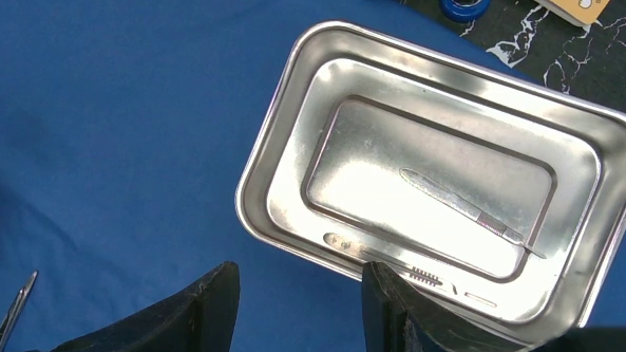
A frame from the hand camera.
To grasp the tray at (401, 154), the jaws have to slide right.
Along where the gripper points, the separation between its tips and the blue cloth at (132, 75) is 23.6 cm.
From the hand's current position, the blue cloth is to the left.
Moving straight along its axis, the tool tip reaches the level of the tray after 15.6 cm.
